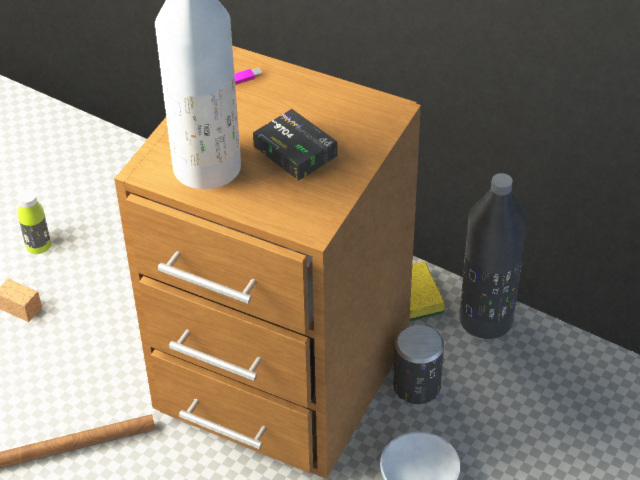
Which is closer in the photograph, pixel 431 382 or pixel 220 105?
pixel 220 105

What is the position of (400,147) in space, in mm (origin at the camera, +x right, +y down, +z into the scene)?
(107, -123, 1855)

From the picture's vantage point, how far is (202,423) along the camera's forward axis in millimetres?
2015

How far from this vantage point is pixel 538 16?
227.5 cm

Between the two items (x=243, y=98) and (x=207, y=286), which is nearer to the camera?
(x=207, y=286)

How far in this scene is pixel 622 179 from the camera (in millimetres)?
2404

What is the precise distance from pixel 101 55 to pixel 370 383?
47.80 inches

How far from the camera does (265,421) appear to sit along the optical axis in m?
2.00

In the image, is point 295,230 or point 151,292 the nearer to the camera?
point 295,230

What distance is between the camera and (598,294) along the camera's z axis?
2.62 m

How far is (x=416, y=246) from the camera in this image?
111.40 inches

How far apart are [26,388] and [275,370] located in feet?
1.60

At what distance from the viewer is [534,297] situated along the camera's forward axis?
2.73 m

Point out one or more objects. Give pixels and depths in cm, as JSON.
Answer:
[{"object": "box", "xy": [19, 300], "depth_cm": 224.6}, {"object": "USB stick", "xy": [247, 75], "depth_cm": 191.6}]

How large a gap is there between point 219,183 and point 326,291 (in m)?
0.19

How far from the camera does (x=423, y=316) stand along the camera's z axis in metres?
2.26

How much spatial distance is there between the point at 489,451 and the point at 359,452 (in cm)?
19.4

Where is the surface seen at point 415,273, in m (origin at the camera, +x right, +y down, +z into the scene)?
(0.157, 0.055, 2.296)
